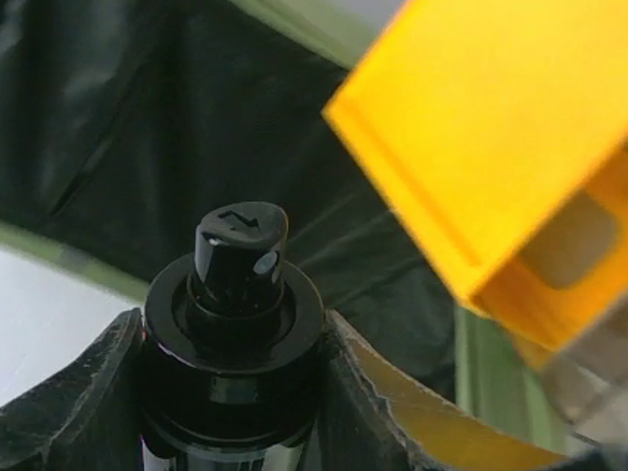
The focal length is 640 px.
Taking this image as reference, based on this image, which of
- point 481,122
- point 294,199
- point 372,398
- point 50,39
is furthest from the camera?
point 294,199

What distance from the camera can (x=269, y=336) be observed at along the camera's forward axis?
116mm

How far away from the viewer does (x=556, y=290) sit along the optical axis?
0.335 m

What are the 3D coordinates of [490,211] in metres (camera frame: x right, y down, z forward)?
(0.080, -0.011, 0.305)

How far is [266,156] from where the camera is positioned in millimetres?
573

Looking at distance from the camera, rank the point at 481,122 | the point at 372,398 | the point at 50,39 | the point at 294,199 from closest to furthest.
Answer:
the point at 372,398 → the point at 481,122 → the point at 50,39 → the point at 294,199

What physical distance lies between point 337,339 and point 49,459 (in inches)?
2.56

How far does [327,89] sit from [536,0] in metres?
0.188

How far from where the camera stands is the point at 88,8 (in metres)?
0.471

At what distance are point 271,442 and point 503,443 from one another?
54 millimetres

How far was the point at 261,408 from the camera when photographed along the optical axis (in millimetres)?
113

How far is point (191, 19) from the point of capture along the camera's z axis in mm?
471

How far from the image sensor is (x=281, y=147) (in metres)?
0.563

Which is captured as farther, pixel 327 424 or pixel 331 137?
pixel 331 137

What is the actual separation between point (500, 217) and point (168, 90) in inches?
12.71

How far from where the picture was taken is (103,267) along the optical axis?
70.2cm

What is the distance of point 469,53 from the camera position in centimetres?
37.2

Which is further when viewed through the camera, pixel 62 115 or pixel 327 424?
pixel 62 115

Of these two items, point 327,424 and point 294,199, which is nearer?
point 327,424

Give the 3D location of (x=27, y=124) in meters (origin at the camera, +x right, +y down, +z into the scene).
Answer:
(-0.262, -0.102, 0.555)

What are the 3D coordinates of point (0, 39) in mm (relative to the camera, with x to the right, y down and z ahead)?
(-250, -157, 484)

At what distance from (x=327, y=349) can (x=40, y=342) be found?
2.641 feet

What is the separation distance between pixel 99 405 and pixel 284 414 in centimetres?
4.0
